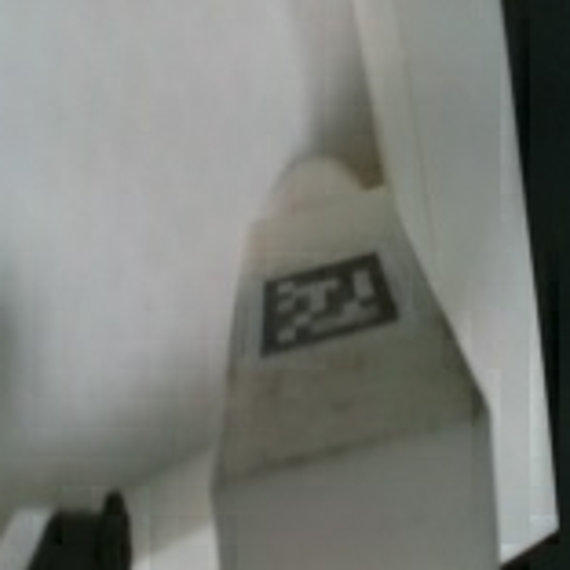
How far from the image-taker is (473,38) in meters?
0.12

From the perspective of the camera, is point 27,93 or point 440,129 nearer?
point 440,129

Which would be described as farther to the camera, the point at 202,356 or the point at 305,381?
the point at 202,356

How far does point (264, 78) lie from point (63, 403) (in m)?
0.07

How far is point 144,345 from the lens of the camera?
15.6cm

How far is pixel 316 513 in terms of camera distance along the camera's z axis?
0.07m

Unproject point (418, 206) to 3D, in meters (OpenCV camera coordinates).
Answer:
(0.029, -0.010, 0.123)

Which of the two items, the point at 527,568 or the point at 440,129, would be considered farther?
the point at 527,568

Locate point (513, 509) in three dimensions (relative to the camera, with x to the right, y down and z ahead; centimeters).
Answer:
(5.4, 3.0, 13.5)

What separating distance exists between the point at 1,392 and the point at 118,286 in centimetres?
3.5

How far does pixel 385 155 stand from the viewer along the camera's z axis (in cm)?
12.4

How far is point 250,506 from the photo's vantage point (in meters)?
0.07

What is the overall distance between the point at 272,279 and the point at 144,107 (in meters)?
0.06

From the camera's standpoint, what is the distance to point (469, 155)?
121 mm

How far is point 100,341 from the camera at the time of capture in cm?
15.6

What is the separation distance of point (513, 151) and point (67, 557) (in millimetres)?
95

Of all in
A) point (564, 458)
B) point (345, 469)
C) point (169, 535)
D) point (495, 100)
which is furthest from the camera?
point (564, 458)

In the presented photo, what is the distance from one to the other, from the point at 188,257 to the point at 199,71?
0.089ft

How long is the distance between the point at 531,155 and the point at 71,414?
0.13 metres

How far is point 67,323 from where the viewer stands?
0.509 feet

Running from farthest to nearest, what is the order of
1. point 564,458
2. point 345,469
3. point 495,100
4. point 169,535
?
point 564,458 > point 169,535 > point 495,100 > point 345,469

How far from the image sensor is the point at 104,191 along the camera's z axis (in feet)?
0.49

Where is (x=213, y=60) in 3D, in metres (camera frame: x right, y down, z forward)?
(-0.018, -0.031, 0.144)
